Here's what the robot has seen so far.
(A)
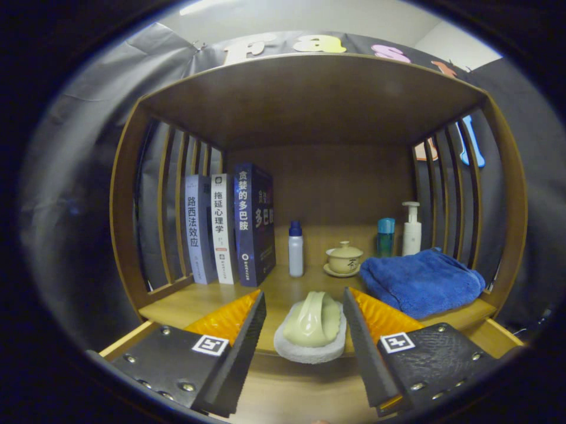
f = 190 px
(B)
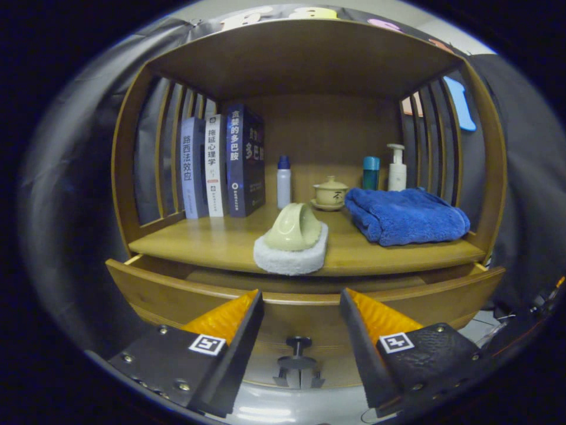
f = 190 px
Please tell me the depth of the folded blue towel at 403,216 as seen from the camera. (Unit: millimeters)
208

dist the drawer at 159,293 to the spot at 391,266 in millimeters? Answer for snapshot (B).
243

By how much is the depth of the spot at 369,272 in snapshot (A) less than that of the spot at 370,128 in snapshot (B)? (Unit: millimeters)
158

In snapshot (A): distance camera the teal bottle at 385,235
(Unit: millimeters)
384

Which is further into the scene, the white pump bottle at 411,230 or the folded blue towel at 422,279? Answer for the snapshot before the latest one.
white pump bottle

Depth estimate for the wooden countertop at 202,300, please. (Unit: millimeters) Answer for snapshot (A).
264

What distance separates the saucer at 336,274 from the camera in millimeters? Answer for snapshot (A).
369

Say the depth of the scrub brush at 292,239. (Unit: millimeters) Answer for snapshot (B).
185

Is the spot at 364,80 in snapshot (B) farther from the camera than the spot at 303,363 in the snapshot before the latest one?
Yes

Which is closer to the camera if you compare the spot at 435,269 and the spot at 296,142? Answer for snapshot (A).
spot at 435,269

